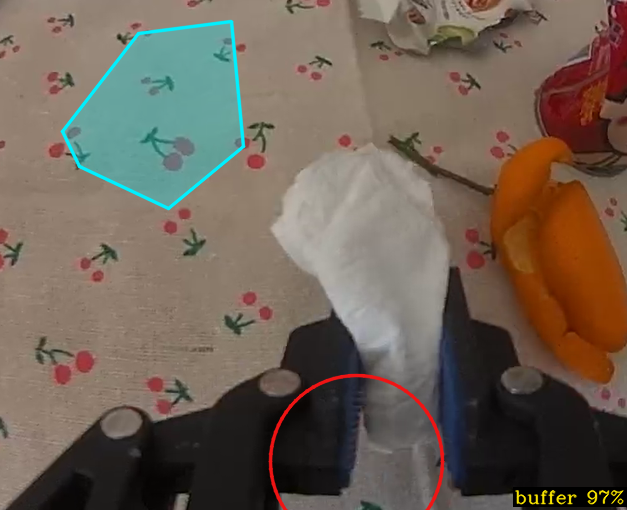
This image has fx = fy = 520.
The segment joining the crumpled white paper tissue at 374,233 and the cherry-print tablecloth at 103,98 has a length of 0.115 metres.
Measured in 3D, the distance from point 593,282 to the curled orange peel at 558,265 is 0.012 metres.
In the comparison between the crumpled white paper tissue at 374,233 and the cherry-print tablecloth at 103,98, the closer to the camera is the crumpled white paper tissue.
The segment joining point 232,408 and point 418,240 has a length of 0.054 metres.
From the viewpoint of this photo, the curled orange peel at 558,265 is 0.140 metres away.
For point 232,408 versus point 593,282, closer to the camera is point 232,408.
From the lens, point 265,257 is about 0.150 metres away.
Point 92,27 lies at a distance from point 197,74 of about 0.053 metres.
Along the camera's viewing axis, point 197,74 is 0.171 metres out.
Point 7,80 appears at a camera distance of 0.162 metres.
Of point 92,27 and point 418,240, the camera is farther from point 92,27.
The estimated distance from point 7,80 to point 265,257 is 0.121 metres.
